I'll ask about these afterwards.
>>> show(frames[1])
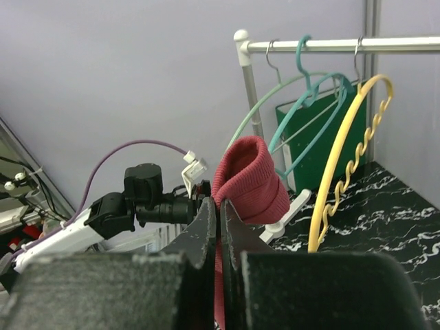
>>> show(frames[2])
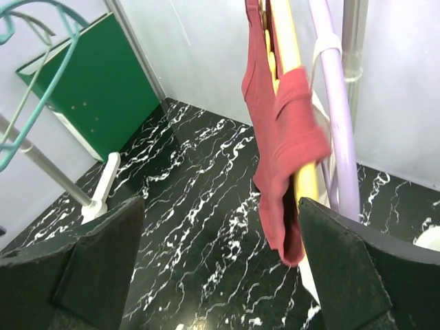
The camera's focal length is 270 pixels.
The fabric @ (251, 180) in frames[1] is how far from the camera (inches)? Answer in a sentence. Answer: The depth is 6 inches.
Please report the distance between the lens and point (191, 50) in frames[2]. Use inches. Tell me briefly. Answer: About 27 inches from the camera.
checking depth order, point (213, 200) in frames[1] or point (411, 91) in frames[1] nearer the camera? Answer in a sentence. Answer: That would be point (213, 200) in frames[1].
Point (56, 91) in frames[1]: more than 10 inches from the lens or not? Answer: Yes
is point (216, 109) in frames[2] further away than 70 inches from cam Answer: No
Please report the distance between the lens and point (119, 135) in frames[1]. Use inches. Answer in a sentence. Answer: Its depth is about 30 inches.
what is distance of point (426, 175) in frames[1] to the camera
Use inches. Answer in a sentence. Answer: Its depth is about 29 inches.
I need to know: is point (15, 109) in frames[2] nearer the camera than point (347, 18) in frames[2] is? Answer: No
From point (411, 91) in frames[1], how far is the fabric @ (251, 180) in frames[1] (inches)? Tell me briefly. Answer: About 30 inches apart.
